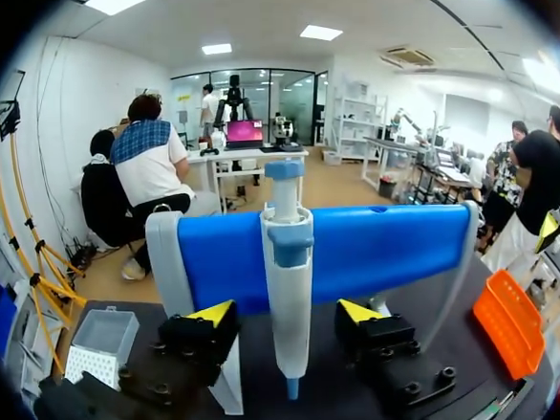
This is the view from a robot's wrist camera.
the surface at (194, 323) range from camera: 73mm
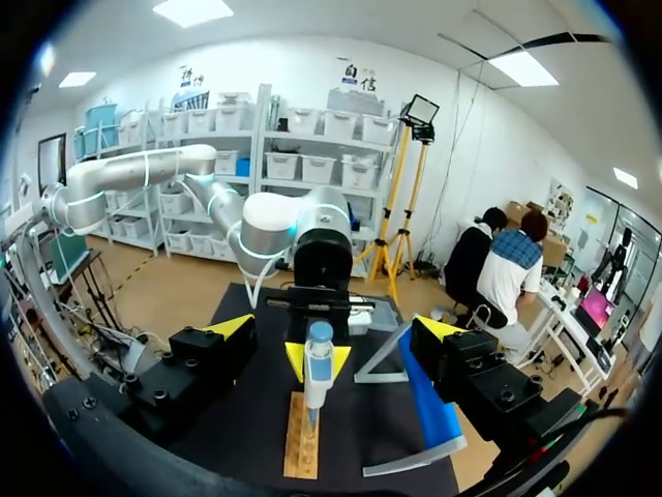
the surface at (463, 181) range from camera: 2330mm
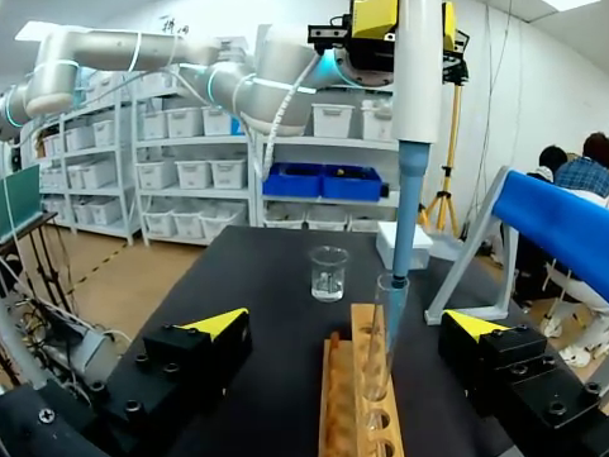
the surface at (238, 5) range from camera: 1859mm
